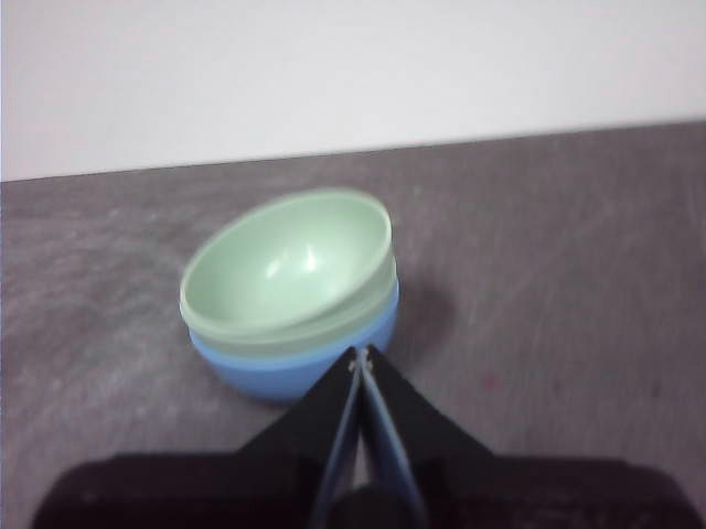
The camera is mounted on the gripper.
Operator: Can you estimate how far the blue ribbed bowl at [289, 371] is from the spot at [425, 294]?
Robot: Approx. 6.4 inches
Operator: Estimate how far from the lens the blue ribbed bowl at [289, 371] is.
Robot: Approx. 10.6 inches
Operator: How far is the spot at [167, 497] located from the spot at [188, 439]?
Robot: Approx. 10.9 inches
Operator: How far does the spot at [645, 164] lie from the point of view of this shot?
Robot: Approx. 21.6 inches
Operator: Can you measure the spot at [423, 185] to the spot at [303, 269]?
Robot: Approx. 11.2 inches
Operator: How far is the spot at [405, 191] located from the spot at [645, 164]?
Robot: Approx. 10.4 inches
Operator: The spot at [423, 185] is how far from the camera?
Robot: Approx. 23.8 inches
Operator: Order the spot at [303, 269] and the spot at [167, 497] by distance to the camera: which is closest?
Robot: The spot at [167, 497]
